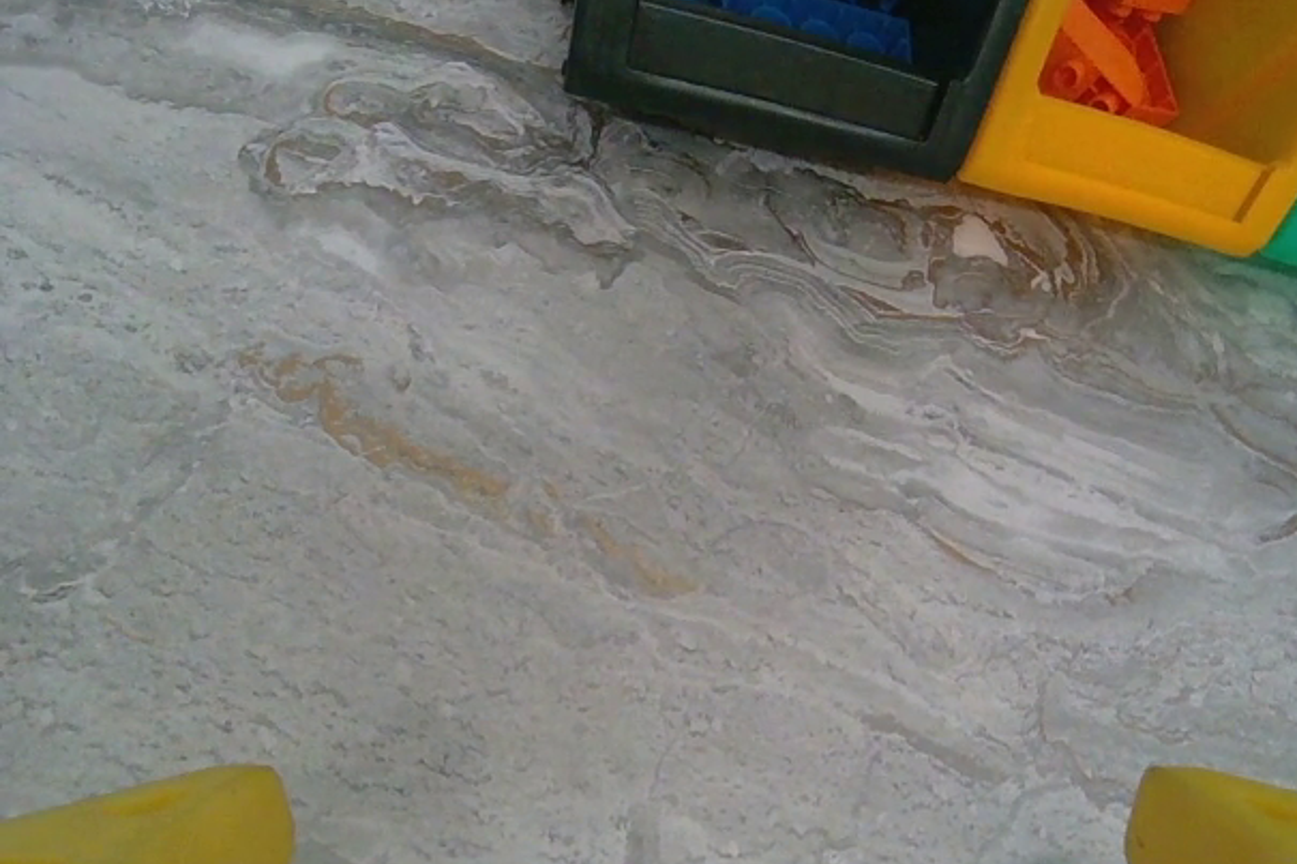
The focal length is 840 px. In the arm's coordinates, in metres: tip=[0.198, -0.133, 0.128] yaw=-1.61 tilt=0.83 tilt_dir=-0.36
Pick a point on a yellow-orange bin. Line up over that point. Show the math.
Yellow-orange bin: at (1270, 58)
Spot straight below the gripper: (548, 801)
Offset right in the picture ≈ 0.221 m
Offset up in the picture ≈ 0.235 m
Picture right, in the arm's axes = (cos(yaw), sin(yaw)) = (cos(-1.61), sin(-1.61)) = (-0.039, -0.999)
Picture up, in the arm's axes = (-sin(yaw), cos(yaw)) = (0.999, -0.039)
Move = offset right × picture right + offset up × picture up = 0.221 × (-0.039, -0.999) + 0.235 × (0.999, -0.039) = (0.226, -0.230) m
New position = tip + move = (0.198, -0.133) + (0.226, -0.230) = (0.424, -0.363) m
Length of the move = √(0.226² + (-0.230)²) = 0.322 m
Lined up before moving (within 0.02 m)? 0.322 ≥ 0.02, so no
